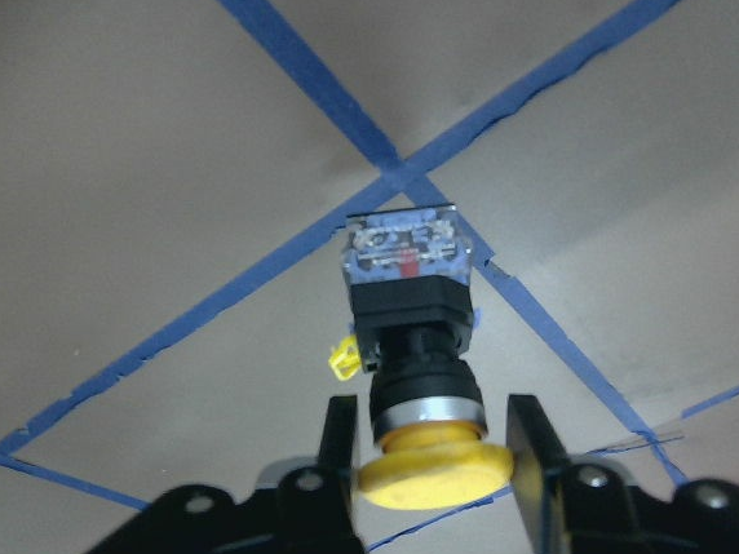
> The spot at pixel (1, 226) is how far from the spot at pixel (107, 421) in inches? Number only.
4.5
> The spot at pixel (560, 182) is how far from the spot at pixel (638, 428) in inches? Number only.
7.9
> The spot at pixel (703, 297) is how far from the spot at pixel (414, 385) in inches? Number only.
6.3
> Say whether the spot at pixel (414, 385) is located less than 3 in from the camera that shot this. (yes/no)
No
> quick q: the spot at pixel (107, 421) farther from cam than the spot at pixel (560, 182)? (yes/no)
Yes
